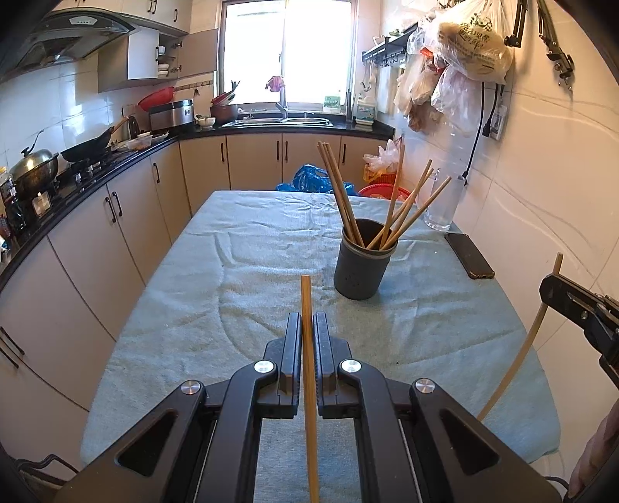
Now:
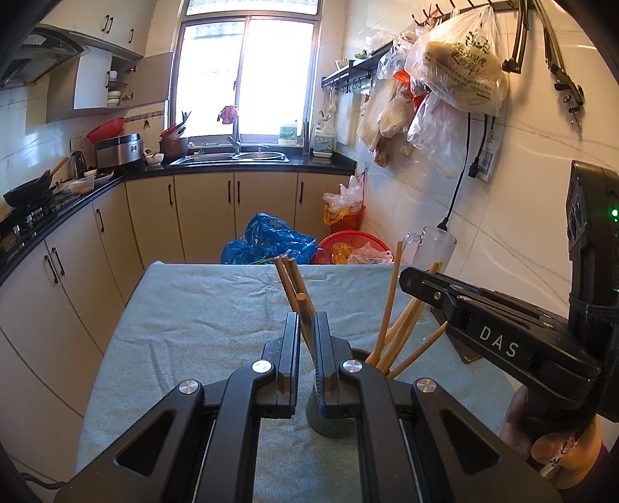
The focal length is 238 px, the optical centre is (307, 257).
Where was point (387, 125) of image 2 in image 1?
[418, 93]
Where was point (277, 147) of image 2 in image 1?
[322, 114]
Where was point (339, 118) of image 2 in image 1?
[379, 90]
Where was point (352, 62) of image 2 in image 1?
[388, 39]
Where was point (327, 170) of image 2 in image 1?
[367, 134]
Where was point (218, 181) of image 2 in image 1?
[267, 141]
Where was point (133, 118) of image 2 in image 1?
[183, 87]
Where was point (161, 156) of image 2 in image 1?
[212, 119]
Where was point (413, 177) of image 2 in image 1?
[441, 140]
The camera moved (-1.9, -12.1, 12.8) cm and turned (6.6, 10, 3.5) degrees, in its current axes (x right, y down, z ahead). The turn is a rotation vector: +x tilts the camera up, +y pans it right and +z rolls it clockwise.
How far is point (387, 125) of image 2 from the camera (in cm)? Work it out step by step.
Match in image 1: (418, 93)
Lens distortion: too large to triangulate
Estimated depth ~ 77.2 cm
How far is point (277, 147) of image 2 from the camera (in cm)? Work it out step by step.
Match in image 1: (322, 114)
Lens distortion: too large to triangulate
Estimated depth ~ 169.9 cm
